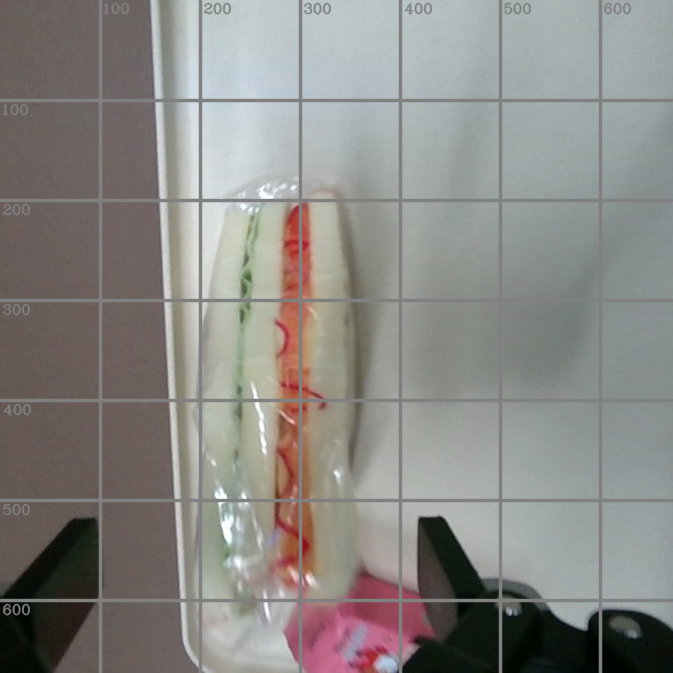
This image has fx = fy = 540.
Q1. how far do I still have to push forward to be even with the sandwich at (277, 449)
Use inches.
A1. About 1.1in.

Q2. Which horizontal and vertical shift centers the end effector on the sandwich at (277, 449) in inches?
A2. 0.1in right, 0.5in up.

